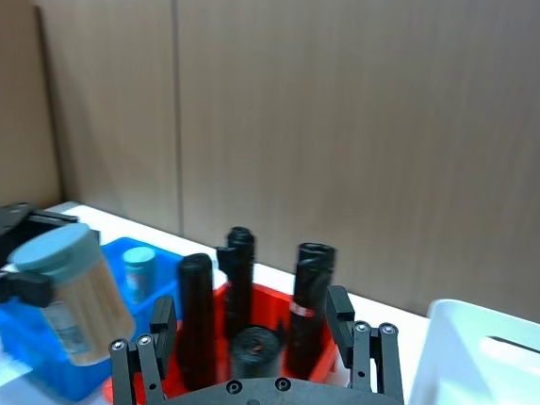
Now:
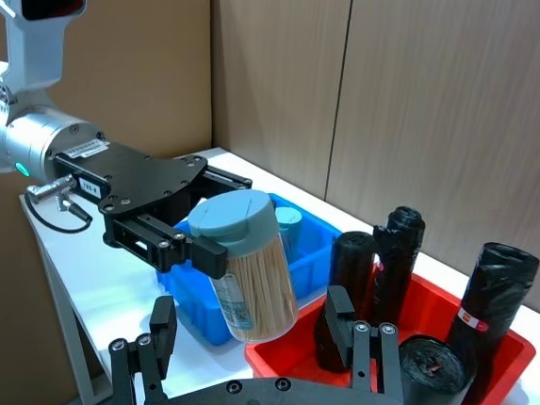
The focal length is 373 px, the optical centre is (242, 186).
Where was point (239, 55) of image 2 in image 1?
[80, 107]
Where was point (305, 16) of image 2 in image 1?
[138, 70]
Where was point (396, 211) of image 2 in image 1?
[232, 231]
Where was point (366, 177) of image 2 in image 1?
[213, 209]
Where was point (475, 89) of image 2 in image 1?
[281, 125]
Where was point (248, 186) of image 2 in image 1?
[74, 221]
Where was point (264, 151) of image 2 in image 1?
[117, 198]
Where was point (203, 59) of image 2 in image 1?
[41, 113]
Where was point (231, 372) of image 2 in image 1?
out of view
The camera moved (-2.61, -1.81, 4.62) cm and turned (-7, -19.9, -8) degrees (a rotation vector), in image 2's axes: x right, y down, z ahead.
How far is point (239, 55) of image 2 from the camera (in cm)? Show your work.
Match in image 1: (80, 107)
Lens distortion: small
Corrected for the turn = (80, 107) rotated by (7, 19.9, 8) degrees = (230, 54)
Parallax in x = 230 - 239 = -9 px, too small to triangulate
Estimated depth ≈ 84.7 cm
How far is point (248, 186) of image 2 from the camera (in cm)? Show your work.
Match in image 1: (74, 221)
Lens distortion: small
Corrected for the turn = (74, 221) rotated by (7, 19.9, 8) degrees = (214, 161)
Parallax in x = 214 - 248 = -34 px
Pixels from centre = 214 - 242 = -28 px
Depth = (focal length × move right - pixels from centre × move ahead) / parallax = (373 × (-2.61) - (-28) × 4.62) / (-34) = (-973.53 - (-129.36)) / (-34) = -844.17 / (-34) = 24.8 cm
